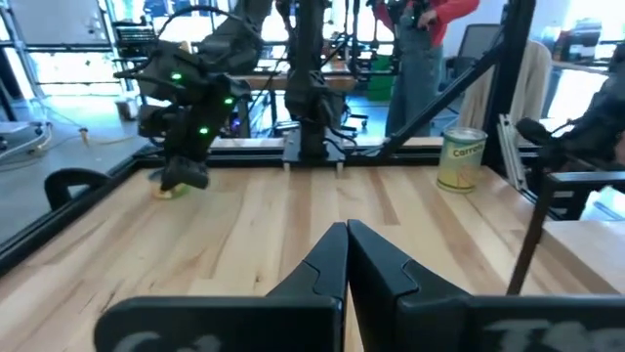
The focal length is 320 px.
closer to camera (the surface at 511,215 vs the surface at 317,173) = The surface at 511,215.
depth of the surface at 416,159 = 0.650 m.
the surface at 272,152 camera distance = 0.696 m.
the surface at 257,179 distance to camera = 0.602 m.
the surface at 496,140 observed depth = 0.617 m.
